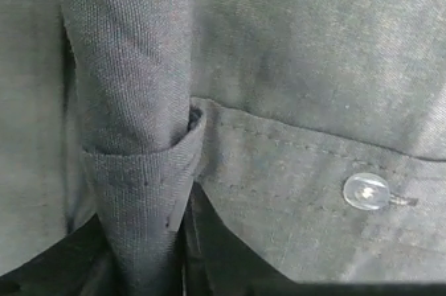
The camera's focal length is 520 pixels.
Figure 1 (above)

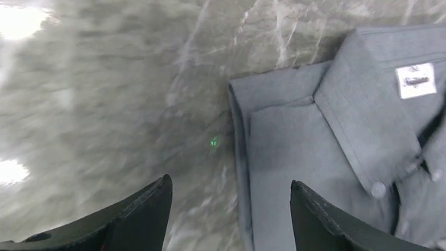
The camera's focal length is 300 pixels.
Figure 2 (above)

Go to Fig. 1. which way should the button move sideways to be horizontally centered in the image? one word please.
left
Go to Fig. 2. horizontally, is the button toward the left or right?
right
